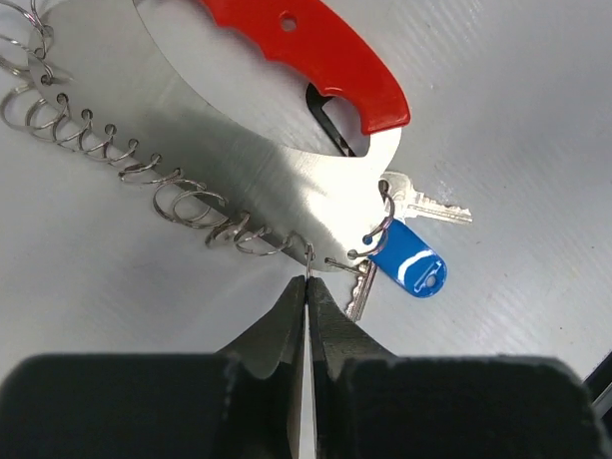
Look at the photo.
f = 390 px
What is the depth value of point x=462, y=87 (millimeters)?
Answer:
177 mm from the camera.
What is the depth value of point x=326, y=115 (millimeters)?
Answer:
168 mm from the camera.
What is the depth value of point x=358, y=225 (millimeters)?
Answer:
170 mm from the camera.
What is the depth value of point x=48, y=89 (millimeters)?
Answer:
150 mm from the camera.
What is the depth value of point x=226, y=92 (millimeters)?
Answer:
161 mm from the camera.
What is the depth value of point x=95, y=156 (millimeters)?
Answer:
155 mm from the camera.
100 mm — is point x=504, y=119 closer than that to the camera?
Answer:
No
